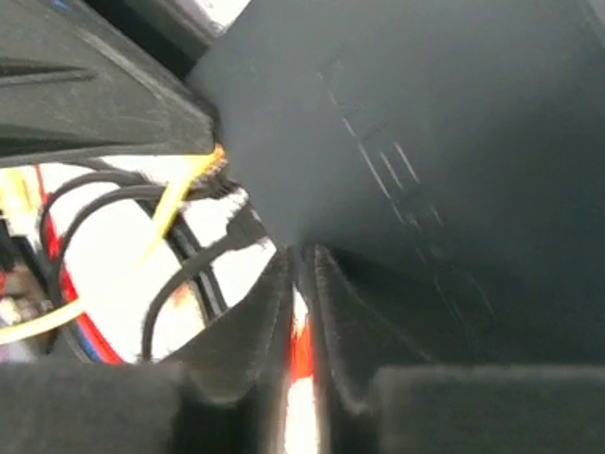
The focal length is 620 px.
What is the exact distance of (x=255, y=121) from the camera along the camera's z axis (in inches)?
5.96

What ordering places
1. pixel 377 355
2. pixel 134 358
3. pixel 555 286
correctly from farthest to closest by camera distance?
pixel 134 358 > pixel 555 286 > pixel 377 355

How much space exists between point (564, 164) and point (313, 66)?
0.06 m

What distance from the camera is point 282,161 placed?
0.15 metres

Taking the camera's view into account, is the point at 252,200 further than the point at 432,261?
Yes

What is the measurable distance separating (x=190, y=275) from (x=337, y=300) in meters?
0.14

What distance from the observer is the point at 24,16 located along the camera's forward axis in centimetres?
14.8

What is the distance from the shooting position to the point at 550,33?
91 mm

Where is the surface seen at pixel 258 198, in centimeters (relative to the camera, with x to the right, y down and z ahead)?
(-1.2, -0.8, 16.3)

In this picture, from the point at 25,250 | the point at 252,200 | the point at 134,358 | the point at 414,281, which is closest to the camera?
the point at 414,281

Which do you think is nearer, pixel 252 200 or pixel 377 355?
pixel 377 355

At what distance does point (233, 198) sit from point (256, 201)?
53 mm

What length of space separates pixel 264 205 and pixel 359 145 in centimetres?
4.1

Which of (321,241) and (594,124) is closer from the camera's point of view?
(594,124)

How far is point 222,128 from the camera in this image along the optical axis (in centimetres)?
16.2

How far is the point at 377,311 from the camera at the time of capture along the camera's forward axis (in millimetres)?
146

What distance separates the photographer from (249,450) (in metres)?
0.05

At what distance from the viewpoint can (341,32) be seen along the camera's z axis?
0.393ft

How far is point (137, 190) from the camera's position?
25.1 centimetres

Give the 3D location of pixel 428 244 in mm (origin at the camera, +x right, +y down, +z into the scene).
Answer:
(26, 3, 126)

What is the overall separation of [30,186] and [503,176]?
31.4 cm

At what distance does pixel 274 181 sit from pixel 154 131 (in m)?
0.04

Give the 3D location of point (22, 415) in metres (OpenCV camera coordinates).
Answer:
(-0.015, 0.010, 0.033)
